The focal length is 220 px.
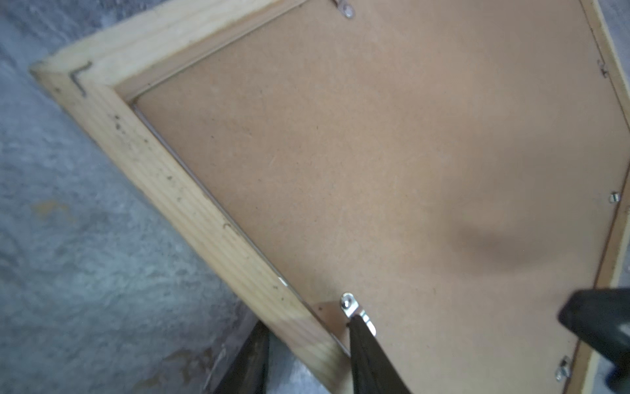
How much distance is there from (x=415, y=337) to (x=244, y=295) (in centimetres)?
9.5

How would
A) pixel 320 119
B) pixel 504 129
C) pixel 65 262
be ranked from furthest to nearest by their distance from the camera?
1. pixel 504 129
2. pixel 320 119
3. pixel 65 262

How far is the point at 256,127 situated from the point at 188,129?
27mm

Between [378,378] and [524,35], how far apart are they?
0.857 ft

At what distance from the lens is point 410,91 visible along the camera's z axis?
130 mm

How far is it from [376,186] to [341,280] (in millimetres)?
48

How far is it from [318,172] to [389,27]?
94 mm

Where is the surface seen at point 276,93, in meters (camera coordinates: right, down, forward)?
(-0.015, -0.046, 0.101)

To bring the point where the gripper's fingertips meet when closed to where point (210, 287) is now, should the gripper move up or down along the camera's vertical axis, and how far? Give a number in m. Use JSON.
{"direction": "up", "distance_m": 0.018}

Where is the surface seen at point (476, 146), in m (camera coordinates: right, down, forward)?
(0.111, -0.034, 0.147)

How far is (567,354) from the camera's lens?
16.6 cm

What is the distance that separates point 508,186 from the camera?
0.508ft

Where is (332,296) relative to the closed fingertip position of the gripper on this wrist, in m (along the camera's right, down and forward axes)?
(0.012, -0.010, 0.009)

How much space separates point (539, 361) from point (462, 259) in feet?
0.327

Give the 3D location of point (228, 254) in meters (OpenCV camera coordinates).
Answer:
(-0.028, 0.017, 0.078)

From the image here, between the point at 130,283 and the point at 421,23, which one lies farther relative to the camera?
the point at 421,23

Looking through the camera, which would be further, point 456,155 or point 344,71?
point 456,155

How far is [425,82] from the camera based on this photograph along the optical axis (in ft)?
0.441

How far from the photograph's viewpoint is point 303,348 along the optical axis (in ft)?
0.276

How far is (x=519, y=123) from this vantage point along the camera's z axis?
167 mm

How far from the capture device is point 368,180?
0.377 feet

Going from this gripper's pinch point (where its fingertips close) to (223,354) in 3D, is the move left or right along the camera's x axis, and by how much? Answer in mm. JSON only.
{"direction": "left", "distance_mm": 35}

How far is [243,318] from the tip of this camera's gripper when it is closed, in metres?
0.028

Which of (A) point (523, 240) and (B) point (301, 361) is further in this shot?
(A) point (523, 240)

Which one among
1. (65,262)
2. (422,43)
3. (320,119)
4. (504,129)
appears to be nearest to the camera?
(65,262)

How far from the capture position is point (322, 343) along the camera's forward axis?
0.285 ft

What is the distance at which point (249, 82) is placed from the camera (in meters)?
0.097
